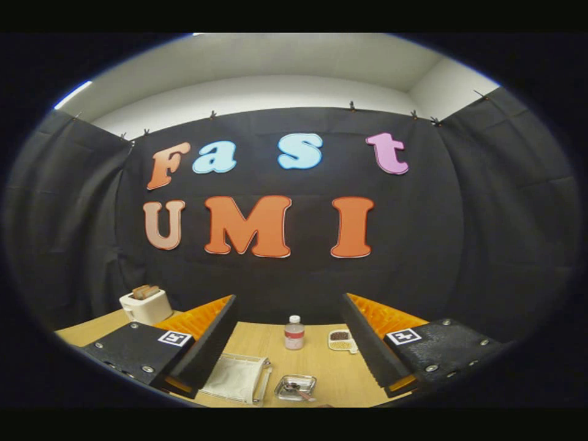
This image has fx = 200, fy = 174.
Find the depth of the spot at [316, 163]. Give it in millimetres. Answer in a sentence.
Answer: From the lens, the spot at [316, 163] is about 758 millimetres away.
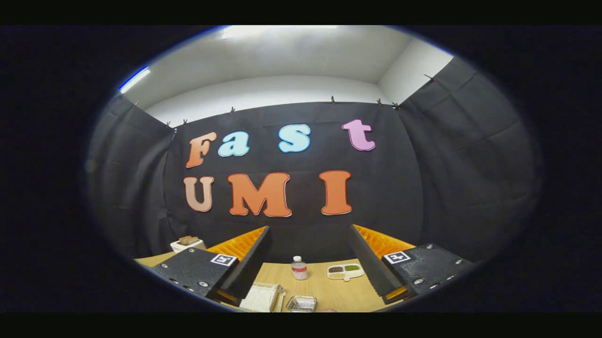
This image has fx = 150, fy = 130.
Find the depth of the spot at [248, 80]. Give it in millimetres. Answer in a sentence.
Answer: From the lens, the spot at [248, 80] is about 1183 millimetres away.
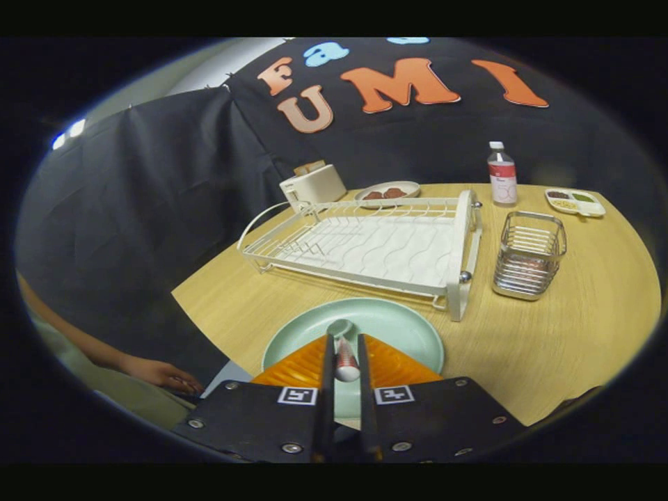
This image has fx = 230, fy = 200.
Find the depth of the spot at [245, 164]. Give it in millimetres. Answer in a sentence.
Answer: From the lens, the spot at [245, 164] is about 1125 millimetres away.
